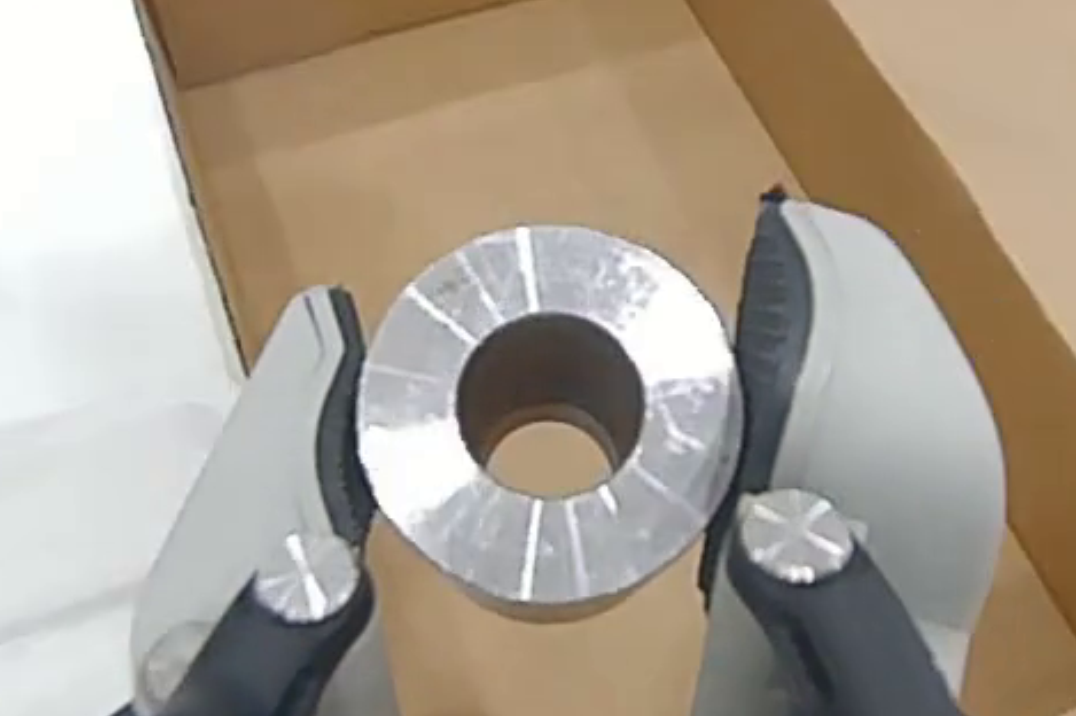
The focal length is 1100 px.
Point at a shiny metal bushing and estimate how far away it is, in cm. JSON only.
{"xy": [437, 368], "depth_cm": 11.5}
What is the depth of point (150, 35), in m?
0.340
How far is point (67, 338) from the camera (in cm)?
35.1
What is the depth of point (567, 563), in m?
0.107
